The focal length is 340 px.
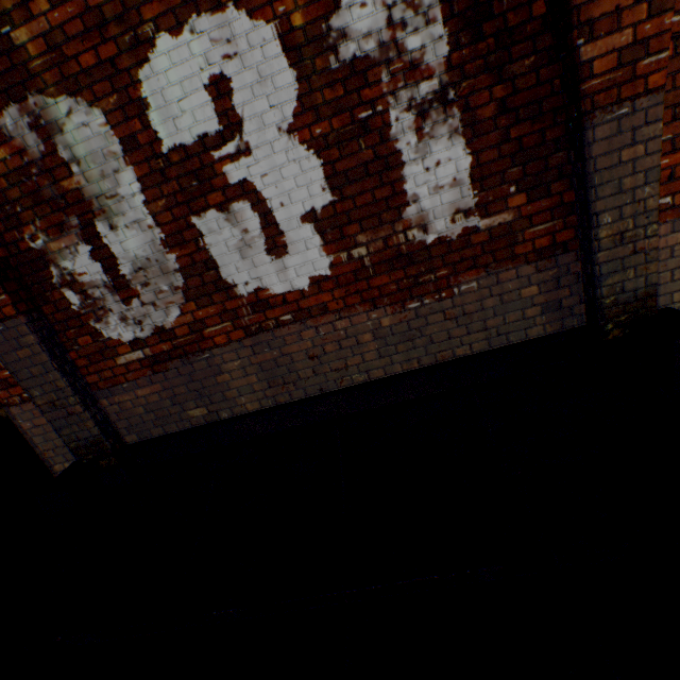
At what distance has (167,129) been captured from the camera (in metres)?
2.52

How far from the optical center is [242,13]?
88.8 inches

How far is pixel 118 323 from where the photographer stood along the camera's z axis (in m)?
3.11

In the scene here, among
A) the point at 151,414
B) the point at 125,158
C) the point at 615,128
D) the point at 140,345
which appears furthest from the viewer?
the point at 151,414

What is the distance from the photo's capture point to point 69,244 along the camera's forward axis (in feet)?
9.43

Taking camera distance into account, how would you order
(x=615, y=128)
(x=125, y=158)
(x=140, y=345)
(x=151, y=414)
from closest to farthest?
(x=615, y=128) → (x=125, y=158) → (x=140, y=345) → (x=151, y=414)

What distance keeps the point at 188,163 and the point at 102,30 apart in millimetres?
940

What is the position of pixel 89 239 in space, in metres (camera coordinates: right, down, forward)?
(-2.10, -0.84, 2.85)

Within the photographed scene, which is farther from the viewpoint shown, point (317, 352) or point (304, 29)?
point (317, 352)

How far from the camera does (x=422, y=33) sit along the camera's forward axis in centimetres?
225

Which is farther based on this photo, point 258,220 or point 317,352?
point 317,352

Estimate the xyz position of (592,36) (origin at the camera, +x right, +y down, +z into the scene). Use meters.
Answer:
(1.50, -1.80, 2.02)

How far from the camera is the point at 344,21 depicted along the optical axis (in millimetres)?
2244

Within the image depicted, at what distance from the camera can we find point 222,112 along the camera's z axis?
8.09ft

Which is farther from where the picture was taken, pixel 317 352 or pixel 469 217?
pixel 317 352

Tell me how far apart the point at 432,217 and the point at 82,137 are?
2.74 metres

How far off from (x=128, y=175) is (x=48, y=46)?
0.91 m

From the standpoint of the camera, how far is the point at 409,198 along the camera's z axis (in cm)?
261

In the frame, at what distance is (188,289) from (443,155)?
2.32 m

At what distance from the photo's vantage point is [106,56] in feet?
7.81

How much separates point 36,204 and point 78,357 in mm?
1364

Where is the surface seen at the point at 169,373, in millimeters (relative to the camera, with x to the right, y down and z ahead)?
(-1642, 322, 3273)

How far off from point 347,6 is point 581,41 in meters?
1.46
